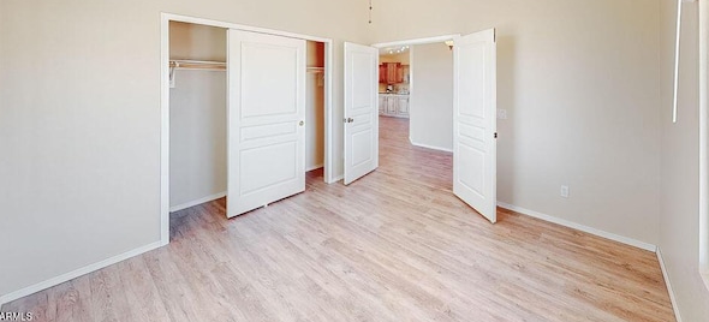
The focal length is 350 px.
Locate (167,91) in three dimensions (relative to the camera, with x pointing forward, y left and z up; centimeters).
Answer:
(304, 165, 61)

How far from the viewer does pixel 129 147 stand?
9.29ft

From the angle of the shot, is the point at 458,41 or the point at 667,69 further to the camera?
the point at 458,41

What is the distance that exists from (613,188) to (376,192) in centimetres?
261

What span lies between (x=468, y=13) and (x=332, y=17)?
70.7 inches

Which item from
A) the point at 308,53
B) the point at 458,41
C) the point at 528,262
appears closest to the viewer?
the point at 528,262

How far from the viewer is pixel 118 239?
283cm

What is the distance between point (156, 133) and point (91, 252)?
1.05m

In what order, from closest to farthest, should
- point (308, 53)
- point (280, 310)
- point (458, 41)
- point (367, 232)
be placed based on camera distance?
point (280, 310) → point (367, 232) → point (458, 41) → point (308, 53)

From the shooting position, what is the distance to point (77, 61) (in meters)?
2.48

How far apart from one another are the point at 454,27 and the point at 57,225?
4.46 metres

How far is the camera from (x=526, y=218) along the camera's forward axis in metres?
3.80

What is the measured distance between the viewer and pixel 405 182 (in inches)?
208

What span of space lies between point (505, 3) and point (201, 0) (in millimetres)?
3174

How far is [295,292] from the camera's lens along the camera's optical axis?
7.91 feet

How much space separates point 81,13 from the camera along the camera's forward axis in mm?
2463

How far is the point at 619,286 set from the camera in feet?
8.04

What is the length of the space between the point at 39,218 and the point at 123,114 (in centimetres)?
91

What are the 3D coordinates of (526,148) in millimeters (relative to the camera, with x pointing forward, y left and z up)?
(3821, -1909, 141)

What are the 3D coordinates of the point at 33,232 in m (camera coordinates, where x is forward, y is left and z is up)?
(2.38, 2.21, -0.49)

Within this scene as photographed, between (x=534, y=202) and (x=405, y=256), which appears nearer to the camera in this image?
(x=405, y=256)

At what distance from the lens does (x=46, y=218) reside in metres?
2.43

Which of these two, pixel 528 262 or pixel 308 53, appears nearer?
pixel 528 262
